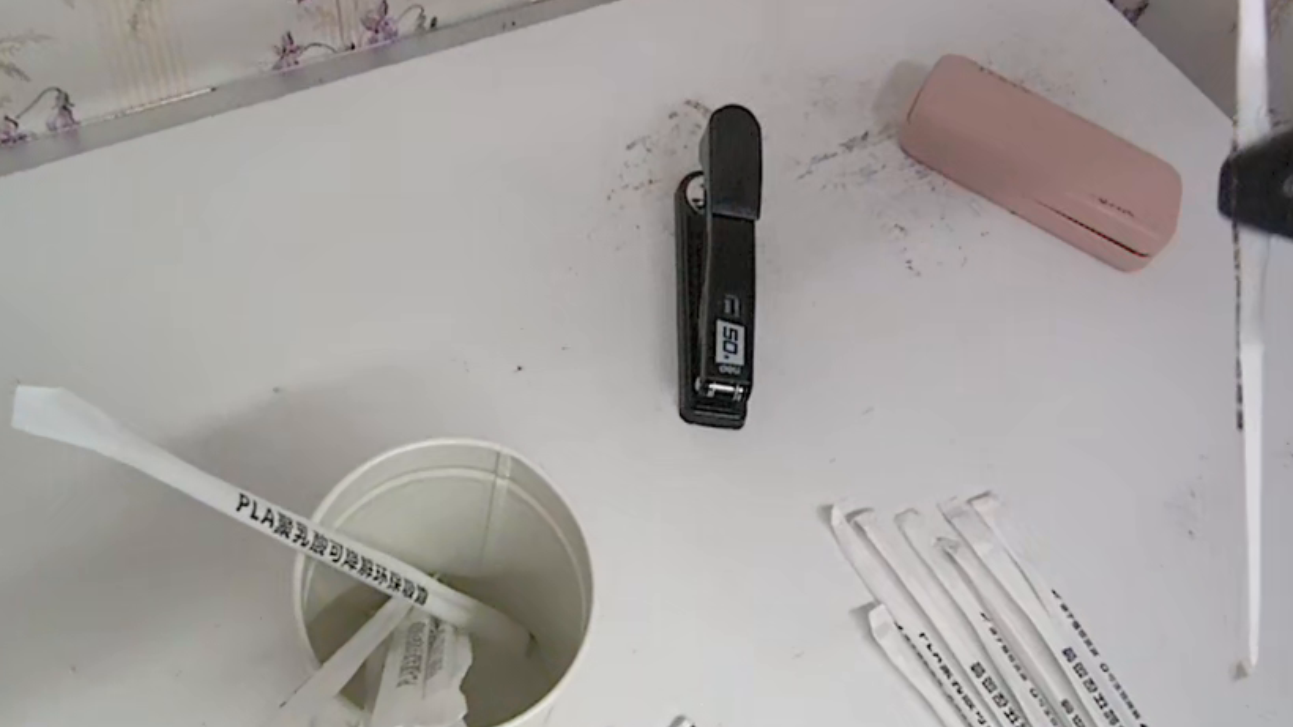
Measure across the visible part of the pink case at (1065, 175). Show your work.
Real size ≈ 16.4 cm
Edge pixels: (916, 97), (1173, 231)
Size in the image = √((1173 − 916)² + (231 − 97)²) = 290 px
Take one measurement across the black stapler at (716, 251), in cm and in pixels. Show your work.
Real size ≈ 15.2 cm
Edge pixels: (710, 425), (722, 106)
Size in the image = √((722 − 710)² + (425 − 106)²) = 319 px
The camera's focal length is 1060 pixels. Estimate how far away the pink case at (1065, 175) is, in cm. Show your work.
Distance = focal length × real size ÷ size in the image = 1060 × 16.4 ÷ 290 = 59.9 cm
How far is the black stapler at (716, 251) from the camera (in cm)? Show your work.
Distance = focal length × real size ÷ size in the image = 1060 × 15.2 ÷ 319 = 50.5 cm
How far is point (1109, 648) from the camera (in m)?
0.498
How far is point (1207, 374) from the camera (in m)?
0.599
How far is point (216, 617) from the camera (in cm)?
42.0
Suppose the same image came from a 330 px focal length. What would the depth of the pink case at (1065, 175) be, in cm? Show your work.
Distance = focal length × real size ÷ size in the image = 330 × 16.4 ÷ 290 = 18.7 cm
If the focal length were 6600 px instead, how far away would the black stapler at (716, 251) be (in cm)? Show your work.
Distance = focal length × real size ÷ size in the image = 6600 × 15.2 ÷ 319 = 314.5 cm
